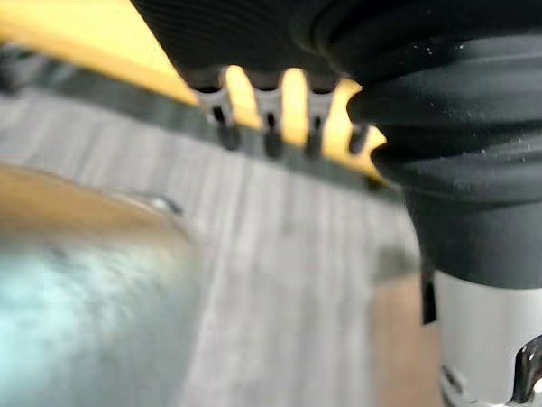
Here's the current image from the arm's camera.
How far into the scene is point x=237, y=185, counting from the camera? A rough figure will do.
62 cm.
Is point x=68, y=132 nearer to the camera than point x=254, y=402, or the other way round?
Point x=254, y=402.
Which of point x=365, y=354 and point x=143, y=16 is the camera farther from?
Point x=365, y=354.
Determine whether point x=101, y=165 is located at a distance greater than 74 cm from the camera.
No.
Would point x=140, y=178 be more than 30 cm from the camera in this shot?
Yes.
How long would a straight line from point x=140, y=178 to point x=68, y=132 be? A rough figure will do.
15 cm.
